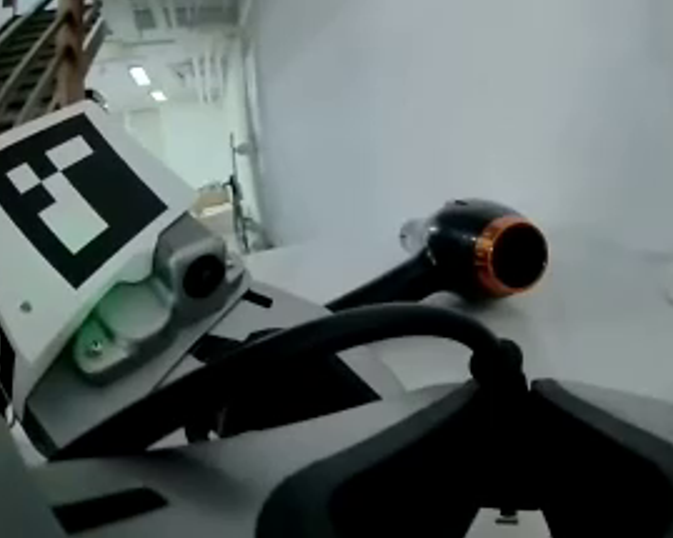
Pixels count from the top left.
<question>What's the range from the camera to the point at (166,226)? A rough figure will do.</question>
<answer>0.16 meters</answer>
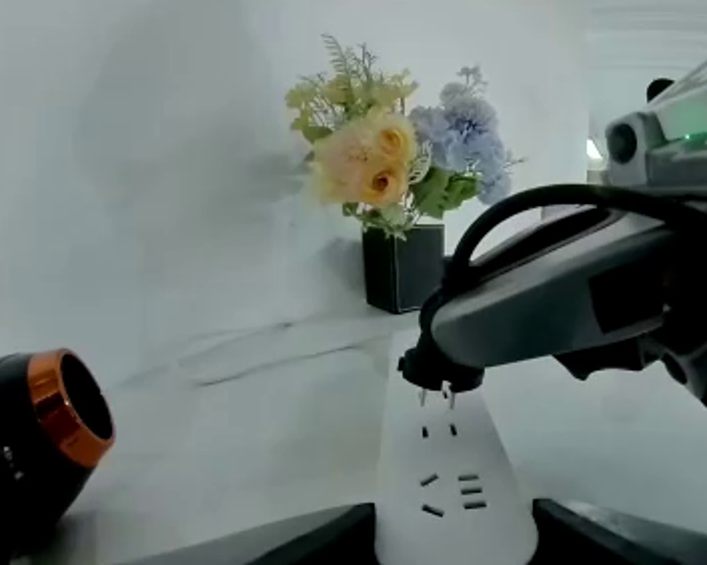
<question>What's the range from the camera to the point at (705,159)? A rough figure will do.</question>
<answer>0.06 meters</answer>
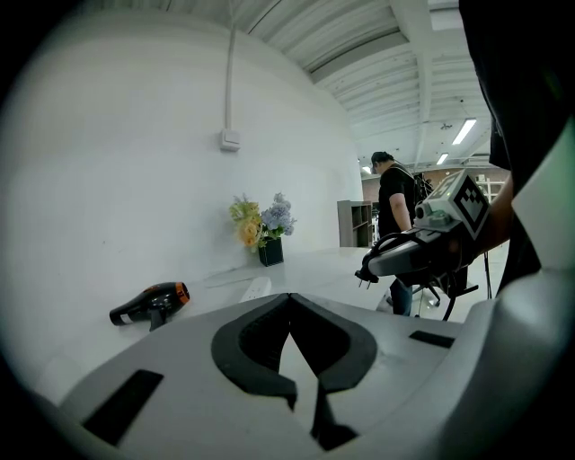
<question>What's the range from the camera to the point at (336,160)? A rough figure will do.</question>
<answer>1.31 meters</answer>
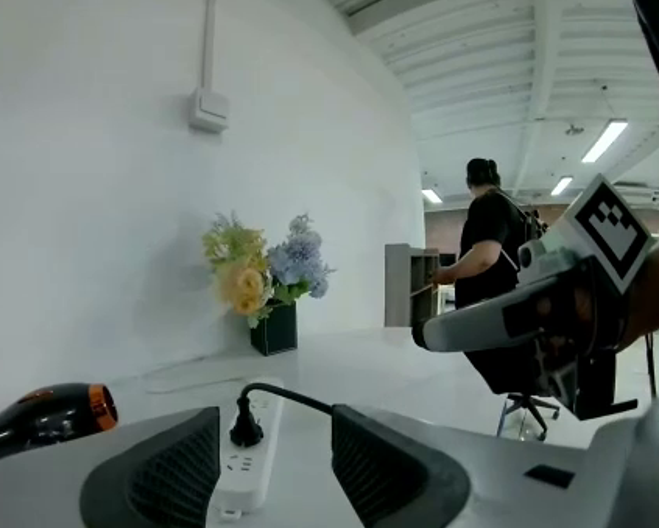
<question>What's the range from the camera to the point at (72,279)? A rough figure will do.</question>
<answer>0.26 meters</answer>
